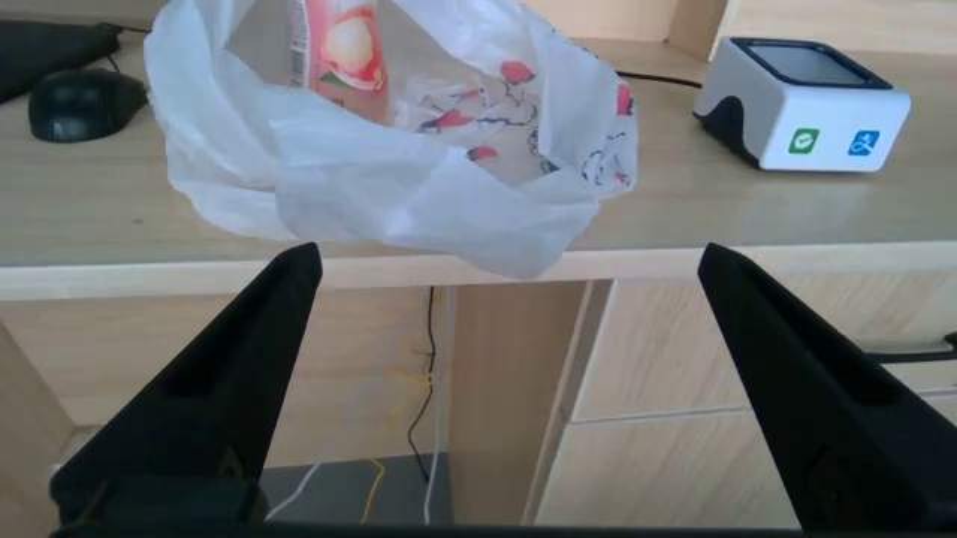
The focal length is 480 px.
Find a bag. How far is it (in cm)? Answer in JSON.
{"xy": [476, 181], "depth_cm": 16.8}
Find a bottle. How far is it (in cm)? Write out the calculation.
Location: (340, 69)
Edge pixels: (293, 62), (385, 62)
Size in the image = 385 − 293 = 92 px
Physical size ≈ 5.7 cm
Distance = focal length × physical size ÷ size in the image = 480 × 5.7 ÷ 92 = 29.7 cm
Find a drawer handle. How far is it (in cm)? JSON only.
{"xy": [915, 356], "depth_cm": 33.4}
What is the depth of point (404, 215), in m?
0.171
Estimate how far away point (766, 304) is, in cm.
10.2
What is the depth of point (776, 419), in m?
0.094
